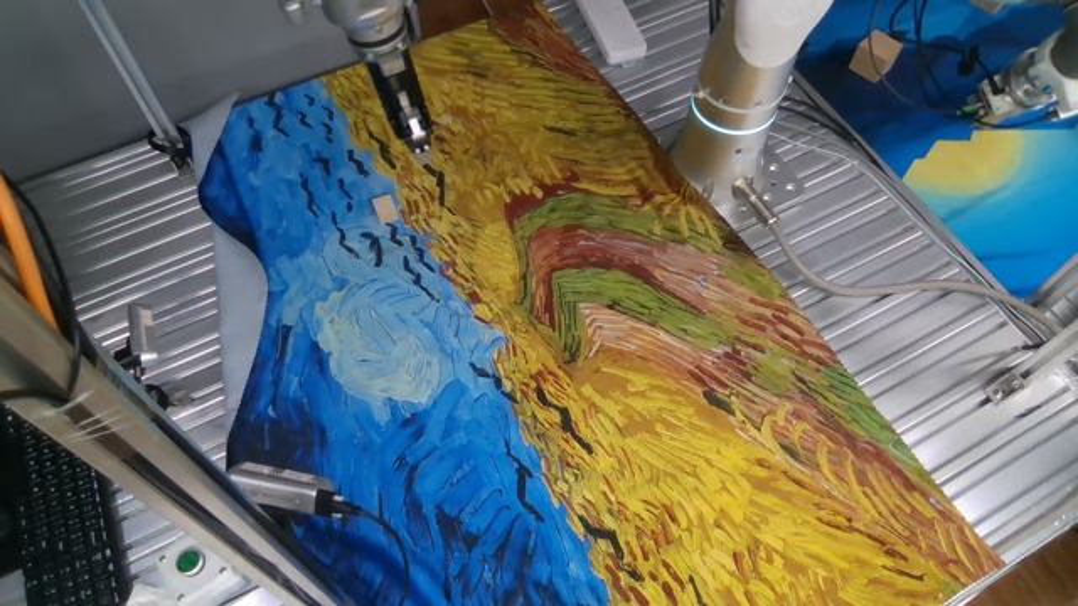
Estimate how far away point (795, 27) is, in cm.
94.1
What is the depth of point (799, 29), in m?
0.94
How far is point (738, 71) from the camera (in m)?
1.01
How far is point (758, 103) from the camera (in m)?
1.05
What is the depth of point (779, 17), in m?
0.92
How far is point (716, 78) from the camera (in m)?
1.04
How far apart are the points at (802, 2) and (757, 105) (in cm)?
16.8
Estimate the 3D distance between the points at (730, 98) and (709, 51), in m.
0.07
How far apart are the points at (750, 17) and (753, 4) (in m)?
0.02
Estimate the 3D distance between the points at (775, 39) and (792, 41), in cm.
2.6
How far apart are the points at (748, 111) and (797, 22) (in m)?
0.15
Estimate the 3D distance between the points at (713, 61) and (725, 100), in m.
0.06
